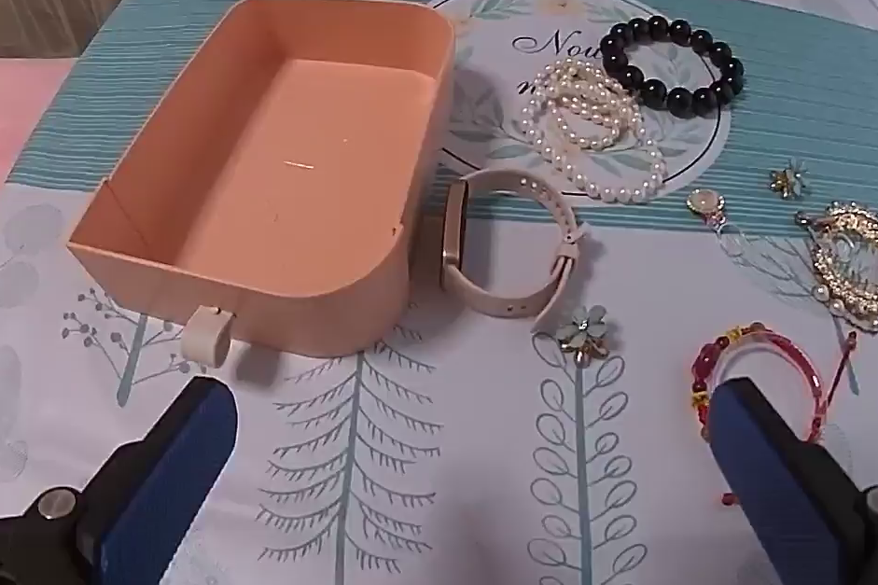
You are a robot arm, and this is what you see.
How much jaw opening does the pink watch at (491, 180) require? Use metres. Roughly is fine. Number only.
0.06
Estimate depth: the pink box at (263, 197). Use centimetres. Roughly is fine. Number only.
26
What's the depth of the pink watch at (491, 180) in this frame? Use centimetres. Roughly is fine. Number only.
26
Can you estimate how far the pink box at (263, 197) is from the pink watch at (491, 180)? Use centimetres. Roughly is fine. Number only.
11
